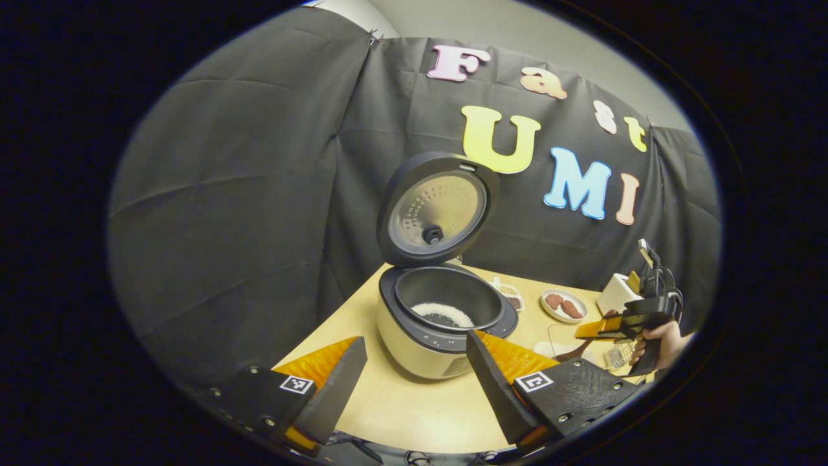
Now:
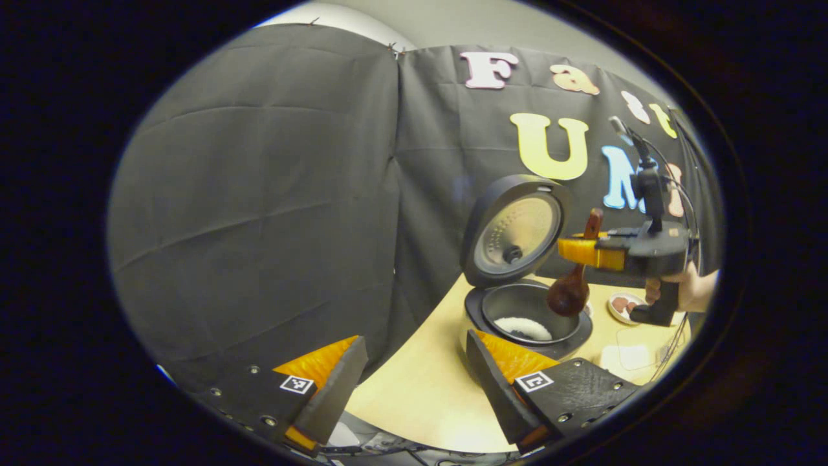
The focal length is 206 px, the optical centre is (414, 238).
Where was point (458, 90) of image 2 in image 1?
[418, 79]
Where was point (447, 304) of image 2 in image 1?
[370, 285]
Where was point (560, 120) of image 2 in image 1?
[513, 117]
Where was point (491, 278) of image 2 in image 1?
[410, 258]
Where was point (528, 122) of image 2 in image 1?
[479, 115]
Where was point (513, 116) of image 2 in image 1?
[465, 108]
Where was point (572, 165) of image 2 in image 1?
[515, 160]
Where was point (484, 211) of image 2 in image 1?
[398, 182]
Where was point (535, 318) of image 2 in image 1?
[456, 305]
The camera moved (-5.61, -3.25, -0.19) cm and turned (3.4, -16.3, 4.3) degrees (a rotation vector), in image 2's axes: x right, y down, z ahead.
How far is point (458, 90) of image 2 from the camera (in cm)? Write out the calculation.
Same point in image 1: (418, 79)
Lens distortion: too large to triangulate
Estimated depth ~ 73.9 cm
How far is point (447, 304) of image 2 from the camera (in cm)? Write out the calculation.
Same point in image 1: (370, 285)
Lens distortion: too large to triangulate
Estimated depth ~ 65.6 cm
